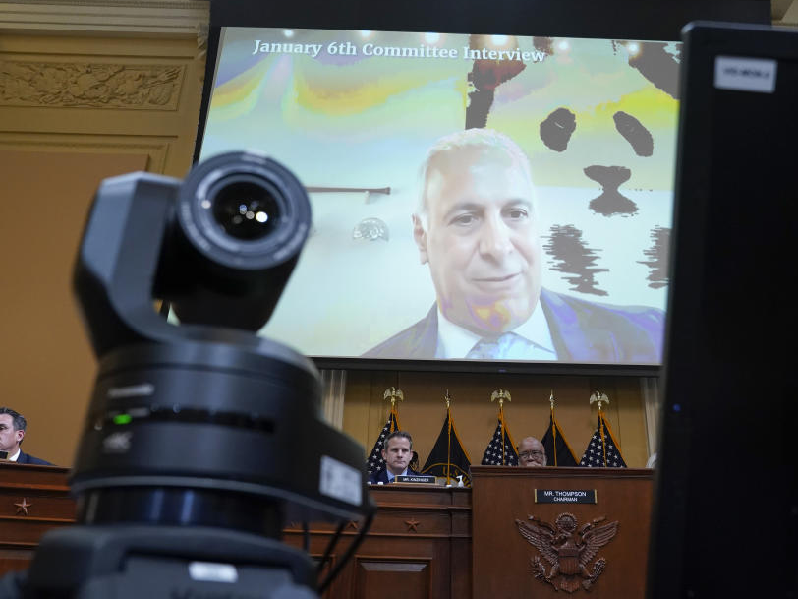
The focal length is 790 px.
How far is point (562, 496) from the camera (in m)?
2.957
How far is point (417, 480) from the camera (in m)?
3.328
